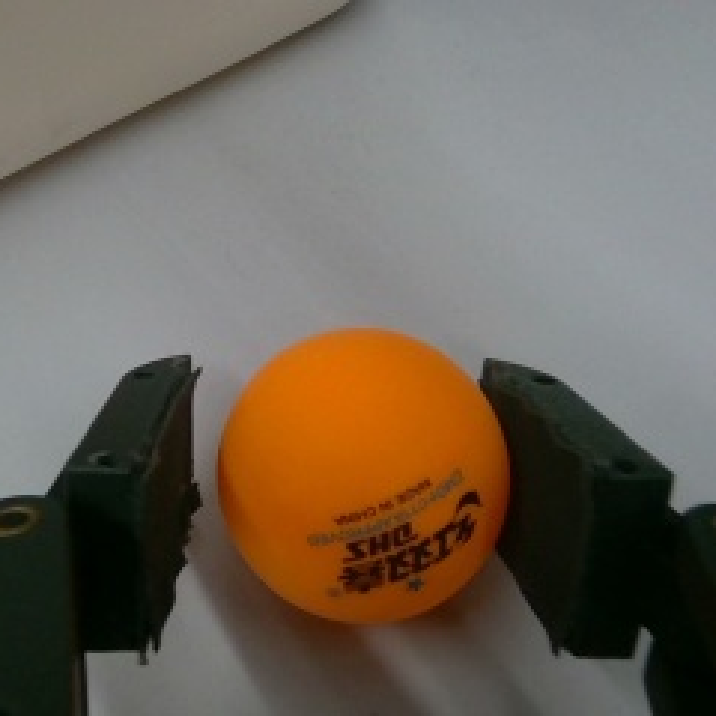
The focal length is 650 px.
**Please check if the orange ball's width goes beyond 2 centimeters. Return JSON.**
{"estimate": true}

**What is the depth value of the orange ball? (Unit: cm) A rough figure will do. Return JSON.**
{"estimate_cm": 6}

